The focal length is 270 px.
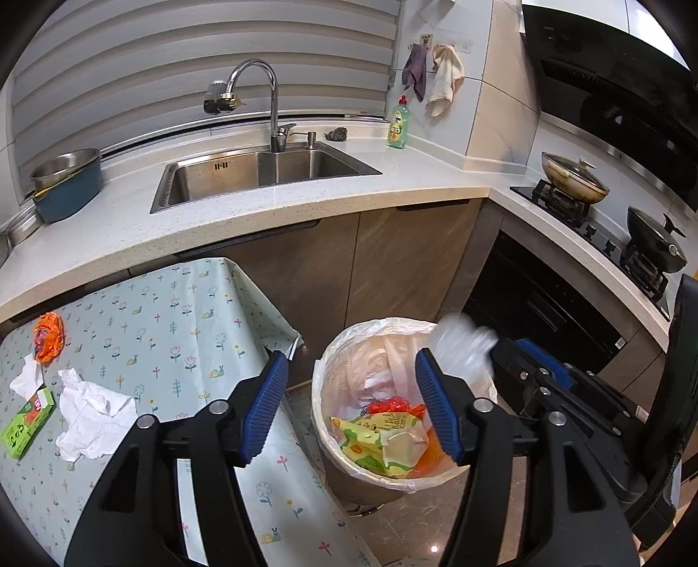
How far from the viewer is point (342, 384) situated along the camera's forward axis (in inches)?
16.61

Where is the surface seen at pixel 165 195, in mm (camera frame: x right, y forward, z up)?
(-448, 513, 212)

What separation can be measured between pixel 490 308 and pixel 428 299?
0.842 ft

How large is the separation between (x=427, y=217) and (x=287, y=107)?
695 millimetres

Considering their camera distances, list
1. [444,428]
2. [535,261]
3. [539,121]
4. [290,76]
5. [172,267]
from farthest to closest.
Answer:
[539,121] > [290,76] > [535,261] > [172,267] > [444,428]

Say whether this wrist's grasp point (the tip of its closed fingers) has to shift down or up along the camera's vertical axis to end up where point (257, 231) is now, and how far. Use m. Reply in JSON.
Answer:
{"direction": "up", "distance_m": 0.131}

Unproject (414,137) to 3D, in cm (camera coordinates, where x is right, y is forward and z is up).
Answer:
(26.6, 97.8, 60.3)

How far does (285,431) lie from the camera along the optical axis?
0.242 metres

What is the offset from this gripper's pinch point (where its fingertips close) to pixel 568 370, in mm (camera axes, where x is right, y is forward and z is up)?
(150, 1, -26)

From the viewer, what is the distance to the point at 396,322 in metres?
0.394

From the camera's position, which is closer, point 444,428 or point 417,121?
point 444,428

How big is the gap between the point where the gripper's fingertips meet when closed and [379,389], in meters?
0.388

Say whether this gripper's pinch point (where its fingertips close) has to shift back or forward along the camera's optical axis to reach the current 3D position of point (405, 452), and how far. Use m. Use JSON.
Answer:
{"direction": "forward", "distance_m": 0.166}

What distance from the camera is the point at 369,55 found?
2.746 feet

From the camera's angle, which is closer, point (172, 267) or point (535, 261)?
point (172, 267)

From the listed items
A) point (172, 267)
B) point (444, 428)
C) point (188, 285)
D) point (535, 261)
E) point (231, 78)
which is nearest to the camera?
point (444, 428)

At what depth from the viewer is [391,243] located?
0.712 meters

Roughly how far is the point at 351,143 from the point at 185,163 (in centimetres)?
61.5

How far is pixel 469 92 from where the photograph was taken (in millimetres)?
688

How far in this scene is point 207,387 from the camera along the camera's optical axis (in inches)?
10.26

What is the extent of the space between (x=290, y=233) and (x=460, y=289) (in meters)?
0.782

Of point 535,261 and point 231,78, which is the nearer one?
point 231,78

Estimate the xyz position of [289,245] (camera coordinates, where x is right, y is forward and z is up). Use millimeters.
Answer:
(-125, 548, 78)

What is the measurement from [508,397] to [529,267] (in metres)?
0.572

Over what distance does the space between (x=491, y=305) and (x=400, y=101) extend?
86.0 centimetres

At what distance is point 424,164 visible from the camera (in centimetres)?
82.3

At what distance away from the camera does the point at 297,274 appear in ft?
2.001
